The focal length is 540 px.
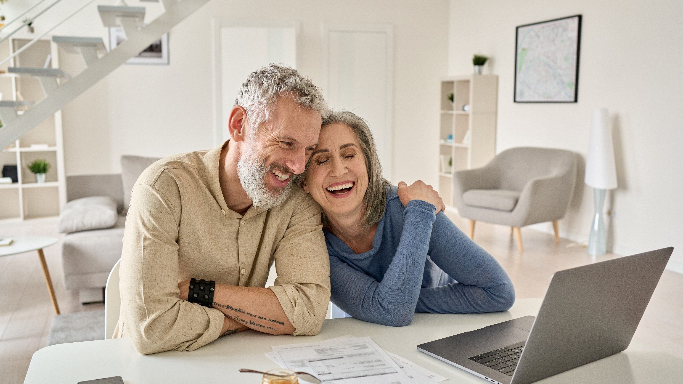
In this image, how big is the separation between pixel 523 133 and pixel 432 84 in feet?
6.30

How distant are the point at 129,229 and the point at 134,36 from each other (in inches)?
141

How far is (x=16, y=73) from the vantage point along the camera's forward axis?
419 cm

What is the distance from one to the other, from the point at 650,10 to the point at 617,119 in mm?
927

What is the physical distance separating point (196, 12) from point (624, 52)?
4.71 m

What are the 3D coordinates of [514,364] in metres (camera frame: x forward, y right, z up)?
(1.14, 0.36, -0.36)

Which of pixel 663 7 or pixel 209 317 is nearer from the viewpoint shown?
pixel 209 317

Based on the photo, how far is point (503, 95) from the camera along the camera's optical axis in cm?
640

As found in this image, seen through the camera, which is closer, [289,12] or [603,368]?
[603,368]

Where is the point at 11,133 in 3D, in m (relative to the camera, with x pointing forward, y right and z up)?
(4.18, -2.55, 0.45)

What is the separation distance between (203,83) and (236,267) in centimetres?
571

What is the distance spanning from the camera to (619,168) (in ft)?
15.9

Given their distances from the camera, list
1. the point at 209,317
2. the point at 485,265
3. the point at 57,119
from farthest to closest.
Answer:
the point at 57,119 > the point at 485,265 > the point at 209,317

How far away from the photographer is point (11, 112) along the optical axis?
417cm

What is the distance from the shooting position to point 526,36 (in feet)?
19.2

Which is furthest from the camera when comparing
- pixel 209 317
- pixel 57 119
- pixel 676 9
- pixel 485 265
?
pixel 57 119

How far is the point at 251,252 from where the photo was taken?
4.85 ft

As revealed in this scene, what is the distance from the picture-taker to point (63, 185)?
629cm

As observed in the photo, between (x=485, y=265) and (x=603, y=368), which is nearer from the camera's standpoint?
(x=603, y=368)

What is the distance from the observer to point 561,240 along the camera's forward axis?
534 cm

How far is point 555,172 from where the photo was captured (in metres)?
5.14

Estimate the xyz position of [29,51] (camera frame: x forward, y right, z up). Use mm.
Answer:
(6254, -3611, 1621)

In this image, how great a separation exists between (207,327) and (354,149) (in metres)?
0.66
